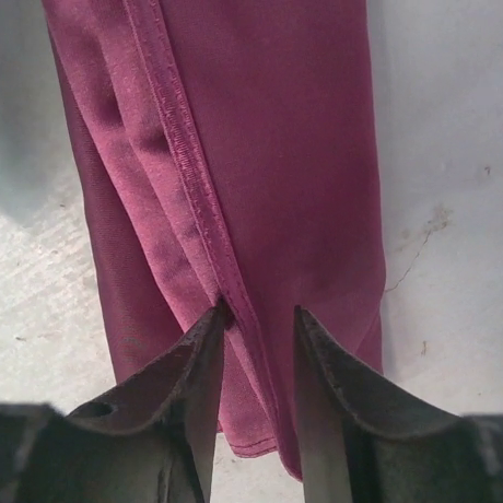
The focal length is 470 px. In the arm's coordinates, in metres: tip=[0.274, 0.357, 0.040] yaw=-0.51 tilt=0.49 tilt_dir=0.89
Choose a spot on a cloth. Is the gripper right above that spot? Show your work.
Cloth: at (218, 97)
Where the gripper would land: (257, 316)
Offset right in the picture ≈ -0.011 m
Offset up in the picture ≈ 0.065 m
Picture right, in the arm's axes = (cos(yaw), sin(yaw)) = (cos(-0.51), sin(-0.51)) = (0.873, -0.488)
Picture up, in the arm's axes = (-sin(yaw), cos(yaw)) = (0.488, 0.873)
Move = offset right × picture right + offset up × picture up = -0.011 × (0.873, -0.488) + 0.065 × (0.488, 0.873) = (0.022, 0.062) m
Target = tip + move = (0.274, 0.357) + (0.022, 0.062) = (0.296, 0.419) m
Distance to move = √(0.022² + 0.062²) = 0.066 m
Lined up (within 0.02 m)? 0.066 ≥ 0.02, so no
